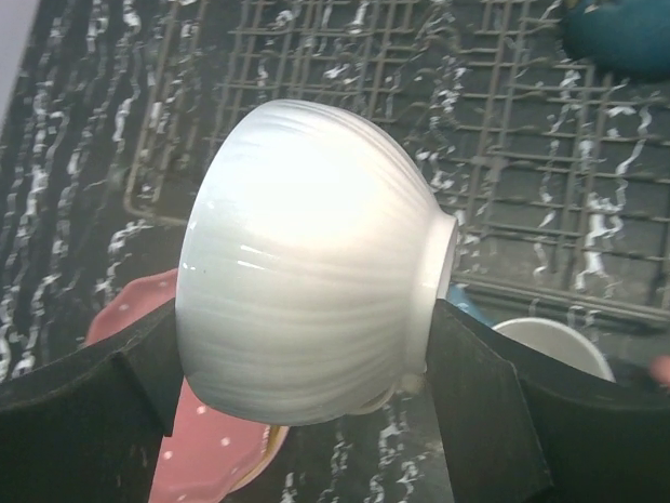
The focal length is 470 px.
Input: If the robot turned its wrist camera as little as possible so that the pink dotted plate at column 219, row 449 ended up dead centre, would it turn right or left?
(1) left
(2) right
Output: 1
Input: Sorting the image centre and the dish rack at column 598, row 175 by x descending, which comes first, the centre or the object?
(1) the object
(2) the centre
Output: 1
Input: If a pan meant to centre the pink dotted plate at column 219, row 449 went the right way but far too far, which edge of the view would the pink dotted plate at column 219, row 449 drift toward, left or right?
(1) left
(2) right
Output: 2
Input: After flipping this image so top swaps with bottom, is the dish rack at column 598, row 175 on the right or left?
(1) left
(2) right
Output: 2
